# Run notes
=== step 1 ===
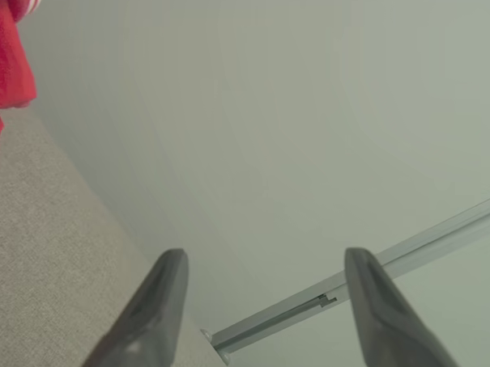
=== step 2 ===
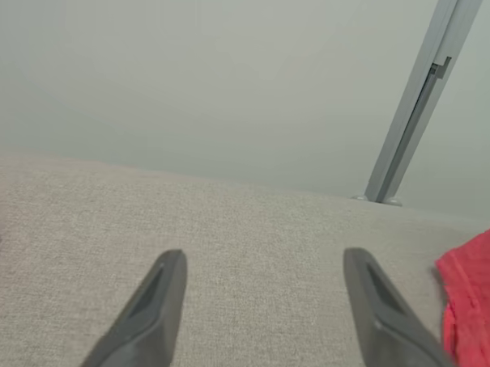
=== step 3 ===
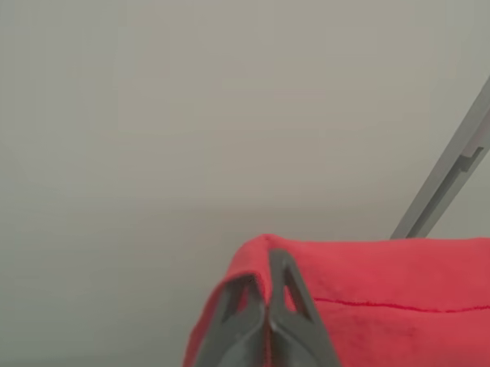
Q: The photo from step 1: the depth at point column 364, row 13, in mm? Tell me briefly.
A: Around 608 mm.
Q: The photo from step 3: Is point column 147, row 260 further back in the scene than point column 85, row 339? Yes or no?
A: No.
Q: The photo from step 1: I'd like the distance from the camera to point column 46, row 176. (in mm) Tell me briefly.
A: Point column 46, row 176 sits about 355 mm away.
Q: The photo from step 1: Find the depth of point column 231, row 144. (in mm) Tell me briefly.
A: About 678 mm from the camera.
